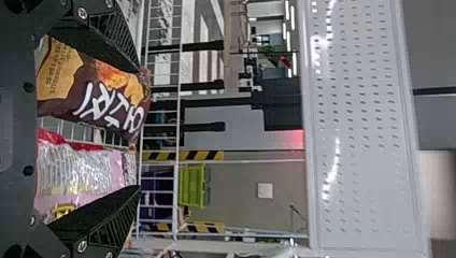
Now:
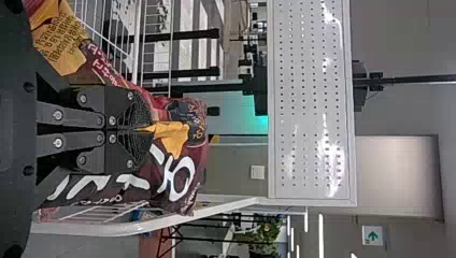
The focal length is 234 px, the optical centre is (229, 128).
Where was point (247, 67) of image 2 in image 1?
[247, 79]
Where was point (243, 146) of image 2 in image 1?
[250, 163]
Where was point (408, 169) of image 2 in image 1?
[430, 187]
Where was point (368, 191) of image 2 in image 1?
hidden
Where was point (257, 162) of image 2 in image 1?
[266, 180]
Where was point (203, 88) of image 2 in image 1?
[208, 103]
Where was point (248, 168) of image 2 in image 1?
[255, 186]
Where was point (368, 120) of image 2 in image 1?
hidden
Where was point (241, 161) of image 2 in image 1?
[248, 180]
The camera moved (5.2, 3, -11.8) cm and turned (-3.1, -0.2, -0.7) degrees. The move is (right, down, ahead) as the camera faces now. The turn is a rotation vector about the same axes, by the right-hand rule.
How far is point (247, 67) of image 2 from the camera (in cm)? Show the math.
In image 1: (247, 79)
Lens distortion: small
With the camera's turn undone = (247, 79) rotated by (3.1, 0.2, 0.7) degrees = (249, 66)
Shift in x = 249 − 247 = 2 px, too small to triangulate
Estimated depth ≈ 746.9 cm
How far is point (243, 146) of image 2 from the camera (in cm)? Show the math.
In image 1: (250, 163)
Lens distortion: small
With the camera's turn undone = (250, 163) rotated by (3.1, 0.2, 0.7) degrees = (250, 150)
Shift in x = 250 − 243 = 7 px, too small to triangulate
Estimated depth ≈ 200.9 cm
